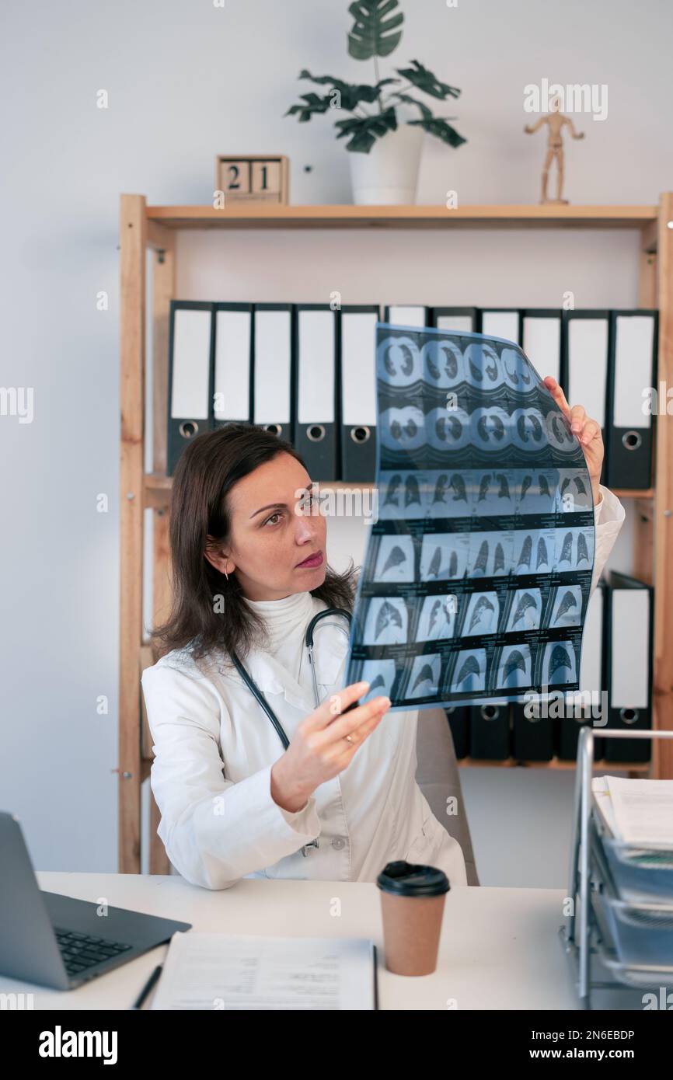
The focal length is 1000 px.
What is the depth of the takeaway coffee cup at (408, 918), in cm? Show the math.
Opposite edges: (416, 864), (397, 975)
Real size parallel to the image plane ≈ 10.7 cm
Size in the image = √((416 - 397)² + (975 - 864)²) = 113 px
Distance = focal length · real size / size in the image = 1000 · 10.7 / 113 = 94.7 cm
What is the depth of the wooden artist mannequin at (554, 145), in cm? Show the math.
Opposite edges: (546, 113), (566, 204)
Real size parallel to the image plane ≈ 20.4 cm
Size in the image = √((566 - 546)² + (204 - 113)²) = 93 px
Distance = focal length · real size / size in the image = 1000 · 20.4 / 93 = 219.4 cm
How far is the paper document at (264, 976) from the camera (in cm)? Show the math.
Opposite edges: (161, 973), (377, 973)
Real size parallel to the image plane ≈ 20.7 cm
Size in the image = 377 - 161 = 216 px
Distance = focal length · real size / size in the image = 1000 · 20.7 / 216 = 95.8 cm
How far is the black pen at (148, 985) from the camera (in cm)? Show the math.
Opposite edges: (162, 965), (135, 1010)
Real size parallel to the image plane ≈ 4.9 cm
Size in the image = √((162 - 135)² + (1010 - 965)²) = 52 px
Distance = focal length · real size / size in the image = 1000 · 4.9 / 52 = 94.2 cm
